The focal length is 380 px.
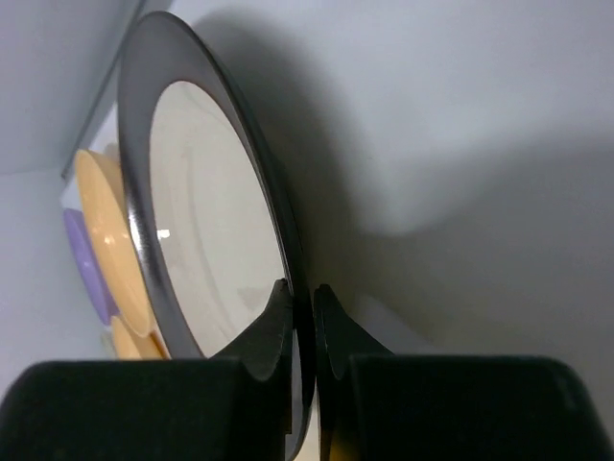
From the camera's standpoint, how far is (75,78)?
41.4 cm

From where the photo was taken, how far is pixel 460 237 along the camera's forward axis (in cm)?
11.0

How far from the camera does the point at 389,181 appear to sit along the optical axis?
0.408 feet

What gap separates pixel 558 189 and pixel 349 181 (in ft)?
0.23

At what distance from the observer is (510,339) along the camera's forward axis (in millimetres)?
109

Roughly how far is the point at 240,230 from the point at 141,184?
0.11m

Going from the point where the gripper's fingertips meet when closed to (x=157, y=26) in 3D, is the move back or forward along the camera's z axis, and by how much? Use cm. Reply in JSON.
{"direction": "forward", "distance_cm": 2.1}

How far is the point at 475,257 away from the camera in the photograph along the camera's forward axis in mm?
109

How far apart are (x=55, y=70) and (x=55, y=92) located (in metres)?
0.06

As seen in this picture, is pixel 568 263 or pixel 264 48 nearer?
pixel 568 263

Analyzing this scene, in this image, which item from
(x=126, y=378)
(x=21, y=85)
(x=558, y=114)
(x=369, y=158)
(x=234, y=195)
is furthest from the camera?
(x=21, y=85)

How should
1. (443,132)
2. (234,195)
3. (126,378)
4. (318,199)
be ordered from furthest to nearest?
(234,195)
(318,199)
(443,132)
(126,378)

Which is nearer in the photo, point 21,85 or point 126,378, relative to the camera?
point 126,378

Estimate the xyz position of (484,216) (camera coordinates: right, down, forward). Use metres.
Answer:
(0.047, -0.005, 0.103)

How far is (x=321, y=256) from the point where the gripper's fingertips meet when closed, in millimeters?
24

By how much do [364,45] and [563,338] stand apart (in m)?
0.10

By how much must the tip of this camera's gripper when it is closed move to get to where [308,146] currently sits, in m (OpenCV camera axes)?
(0.001, -0.058, 0.006)

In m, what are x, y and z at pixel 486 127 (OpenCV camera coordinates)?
(0.044, -0.028, 0.096)

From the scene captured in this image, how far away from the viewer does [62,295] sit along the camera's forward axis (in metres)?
0.88

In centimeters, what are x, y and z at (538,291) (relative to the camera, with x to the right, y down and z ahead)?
(5.8, 1.5, 9.7)

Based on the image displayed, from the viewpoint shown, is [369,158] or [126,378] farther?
[369,158]

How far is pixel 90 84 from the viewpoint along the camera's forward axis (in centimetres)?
44.0

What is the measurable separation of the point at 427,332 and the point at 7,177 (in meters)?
1.00

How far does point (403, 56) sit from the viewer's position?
10.9 cm

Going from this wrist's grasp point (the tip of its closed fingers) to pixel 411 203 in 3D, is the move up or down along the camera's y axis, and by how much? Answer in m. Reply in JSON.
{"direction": "up", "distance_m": 0.032}

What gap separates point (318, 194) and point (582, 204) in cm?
9.4

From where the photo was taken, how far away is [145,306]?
1.373 feet
